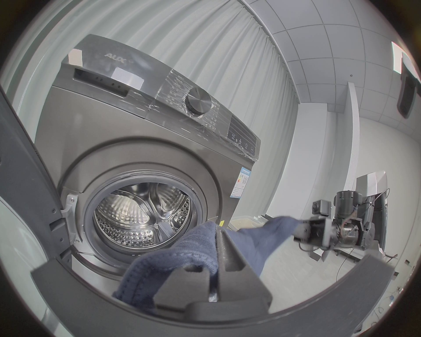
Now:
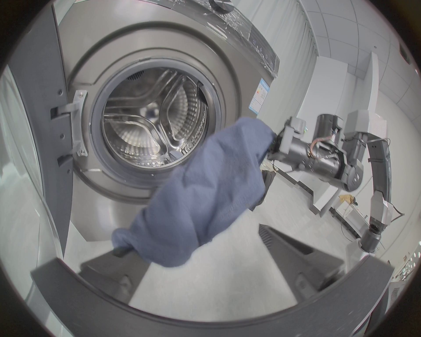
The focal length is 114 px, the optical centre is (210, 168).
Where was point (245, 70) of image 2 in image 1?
[225, 167]
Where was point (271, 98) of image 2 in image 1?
[259, 156]
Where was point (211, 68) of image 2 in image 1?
[190, 174]
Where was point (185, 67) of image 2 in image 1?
[166, 180]
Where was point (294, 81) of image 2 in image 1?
[279, 134]
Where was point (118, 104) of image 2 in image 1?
hidden
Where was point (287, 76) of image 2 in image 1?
[273, 132]
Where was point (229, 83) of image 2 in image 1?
[209, 182]
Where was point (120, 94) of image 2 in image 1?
hidden
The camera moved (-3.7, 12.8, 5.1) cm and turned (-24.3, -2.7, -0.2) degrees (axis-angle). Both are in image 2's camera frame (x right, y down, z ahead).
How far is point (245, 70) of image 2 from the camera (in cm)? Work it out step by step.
Same point in image 1: (225, 167)
Lens distortion: too large to triangulate
Depth by eye ≈ 24.0 cm
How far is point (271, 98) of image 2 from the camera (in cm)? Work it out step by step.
Same point in image 1: (259, 156)
Lens distortion: too large to triangulate
Depth by eye ≈ 115.9 cm
